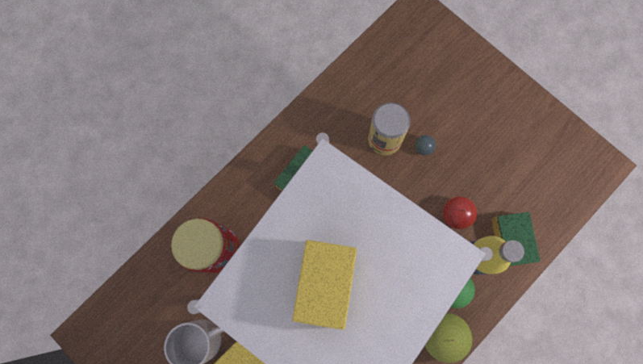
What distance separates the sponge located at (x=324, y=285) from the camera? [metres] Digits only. 0.595
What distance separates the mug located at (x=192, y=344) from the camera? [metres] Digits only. 0.890
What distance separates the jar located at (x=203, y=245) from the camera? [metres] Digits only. 0.791
